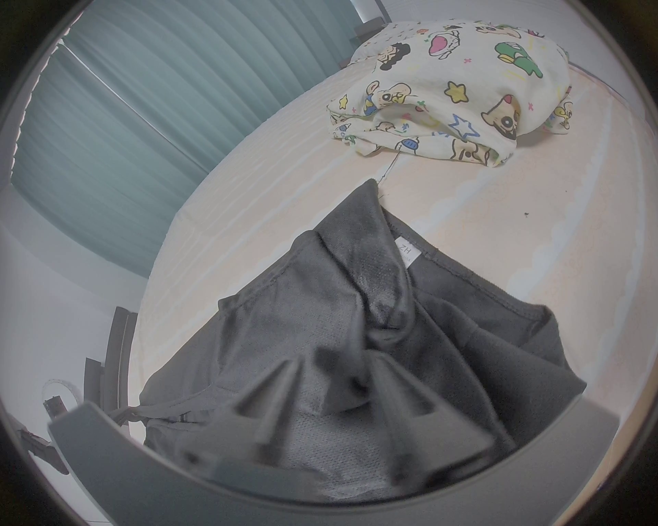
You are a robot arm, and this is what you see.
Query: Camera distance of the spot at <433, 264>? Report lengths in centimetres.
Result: 10.5 cm
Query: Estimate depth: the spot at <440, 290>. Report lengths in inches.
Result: 3.8 in
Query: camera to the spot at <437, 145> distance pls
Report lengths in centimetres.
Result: 13.1 cm
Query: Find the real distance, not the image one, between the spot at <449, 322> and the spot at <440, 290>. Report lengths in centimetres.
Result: 2.1 cm
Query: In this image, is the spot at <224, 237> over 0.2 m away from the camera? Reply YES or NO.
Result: YES
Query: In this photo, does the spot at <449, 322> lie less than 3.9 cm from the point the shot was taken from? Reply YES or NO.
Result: NO
